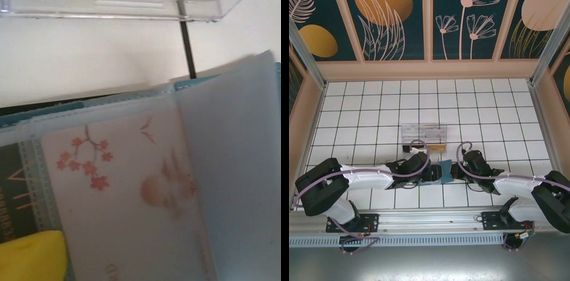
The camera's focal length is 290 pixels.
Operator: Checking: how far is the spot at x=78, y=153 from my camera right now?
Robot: 96 mm
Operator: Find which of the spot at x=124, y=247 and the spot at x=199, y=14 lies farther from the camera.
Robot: the spot at x=199, y=14
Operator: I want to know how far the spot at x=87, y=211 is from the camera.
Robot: 95 mm
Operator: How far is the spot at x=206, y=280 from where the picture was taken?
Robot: 106 mm
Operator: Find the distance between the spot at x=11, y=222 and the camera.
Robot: 90 mm
